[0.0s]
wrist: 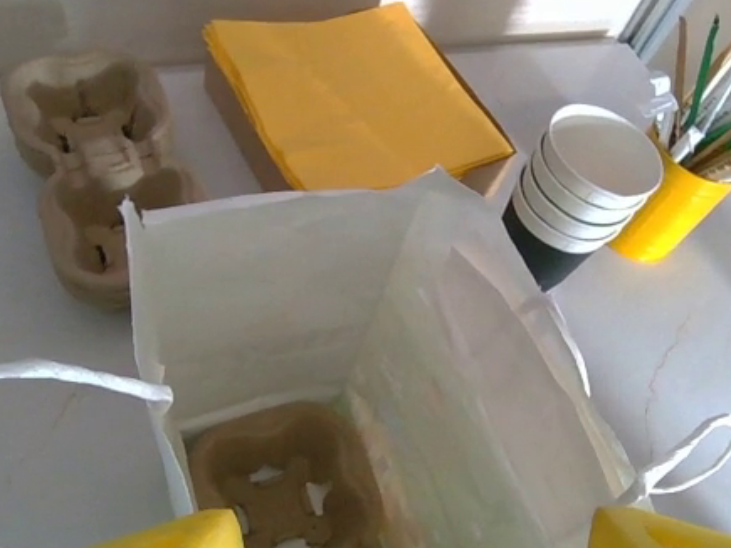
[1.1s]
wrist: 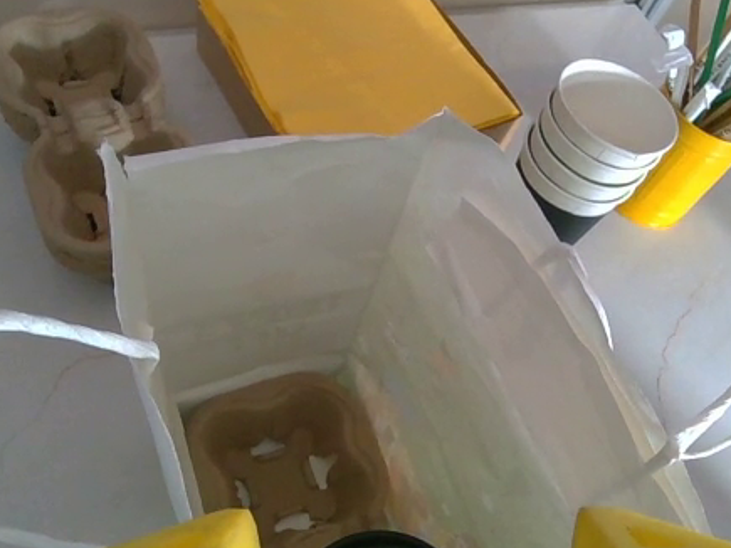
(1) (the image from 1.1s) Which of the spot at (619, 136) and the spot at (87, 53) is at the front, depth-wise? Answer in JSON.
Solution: {"result": "spot at (619, 136)"}
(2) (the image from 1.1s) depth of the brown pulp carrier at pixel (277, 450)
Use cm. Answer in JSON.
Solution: {"result_cm": 41.6}
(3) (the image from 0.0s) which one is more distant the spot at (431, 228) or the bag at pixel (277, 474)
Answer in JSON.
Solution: {"result": "bag at pixel (277, 474)"}
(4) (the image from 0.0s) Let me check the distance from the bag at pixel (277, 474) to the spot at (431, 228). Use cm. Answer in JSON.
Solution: {"result_cm": 23.5}
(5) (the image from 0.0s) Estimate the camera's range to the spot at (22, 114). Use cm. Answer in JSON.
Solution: {"result_cm": 47.3}
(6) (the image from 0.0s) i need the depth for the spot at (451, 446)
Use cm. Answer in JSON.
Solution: {"result_cm": 30.5}
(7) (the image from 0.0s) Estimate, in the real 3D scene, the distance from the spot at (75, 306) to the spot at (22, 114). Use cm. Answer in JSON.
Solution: {"result_cm": 13.7}
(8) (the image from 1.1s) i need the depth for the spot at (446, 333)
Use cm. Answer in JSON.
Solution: {"result_cm": 27.5}
